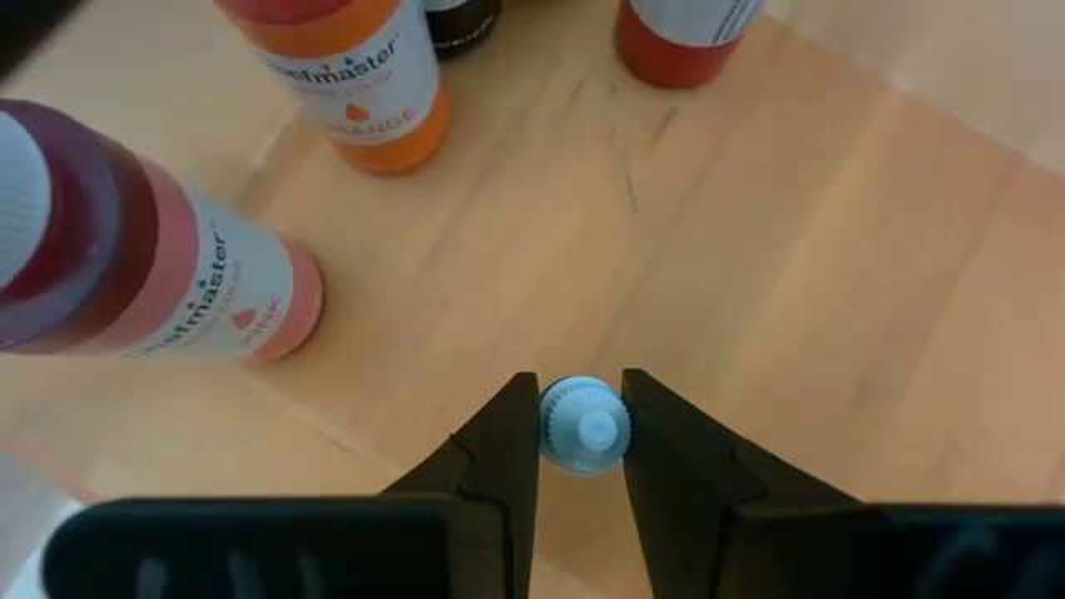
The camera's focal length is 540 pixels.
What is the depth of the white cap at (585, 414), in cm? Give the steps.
True size: about 1.8 cm
Edges: (585, 376), (585, 475)
Apparent size = 475 - 376 = 99 px
Depth = focal length * true size / apparent size = 540 * 1.8 / 99 = 9.8 cm
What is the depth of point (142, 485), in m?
0.137
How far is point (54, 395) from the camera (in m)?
0.140
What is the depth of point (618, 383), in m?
0.142
